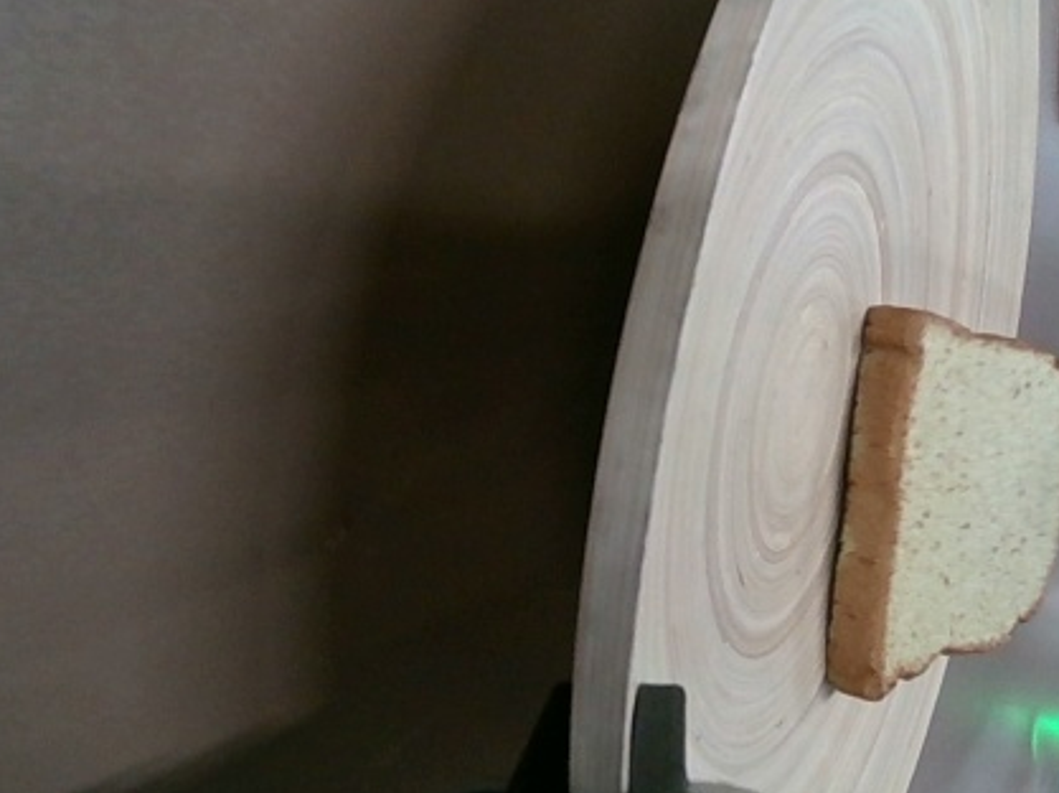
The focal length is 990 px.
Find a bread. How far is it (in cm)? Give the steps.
Location: (961, 415)
Edges: (937, 655), (975, 334)
Apparent size = √((975 - 937)² + (655 - 334)²) = 323 px
Actual size ≈ 10.0 cm
Distance from the camera = focal length × actual size / apparent size = 990 × 10.0 / 323 = 30.7 cm
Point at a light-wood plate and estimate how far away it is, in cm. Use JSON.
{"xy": [854, 148], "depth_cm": 24.4}
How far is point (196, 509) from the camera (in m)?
0.128
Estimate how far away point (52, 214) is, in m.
0.107
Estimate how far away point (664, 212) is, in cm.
12.5
